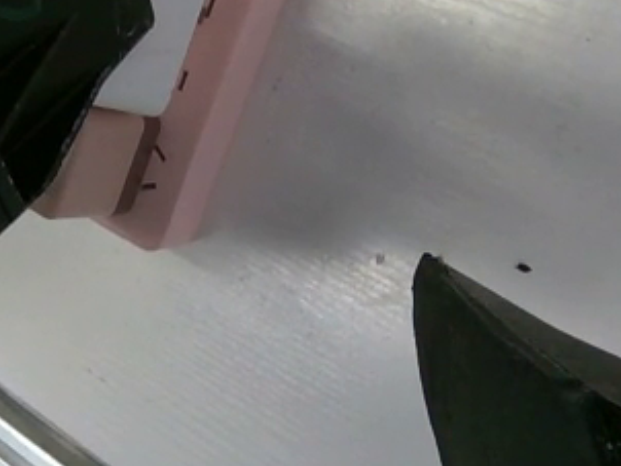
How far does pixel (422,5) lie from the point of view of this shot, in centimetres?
28
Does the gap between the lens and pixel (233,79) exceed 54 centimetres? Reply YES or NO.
NO
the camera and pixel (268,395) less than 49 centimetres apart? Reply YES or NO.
YES
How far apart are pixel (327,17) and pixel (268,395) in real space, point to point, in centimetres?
14
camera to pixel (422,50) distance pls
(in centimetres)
28
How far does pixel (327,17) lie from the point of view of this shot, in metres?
0.29
